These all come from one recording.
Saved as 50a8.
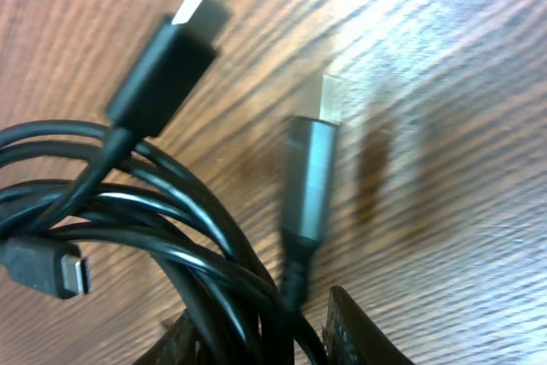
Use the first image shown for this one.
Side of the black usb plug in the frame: left.
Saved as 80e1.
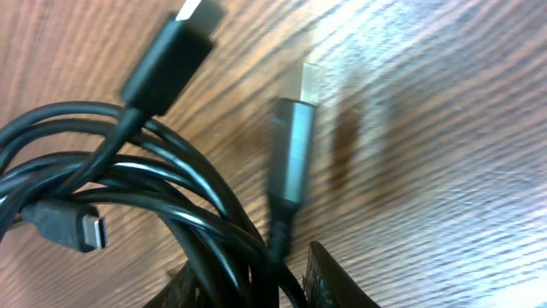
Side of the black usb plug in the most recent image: left.
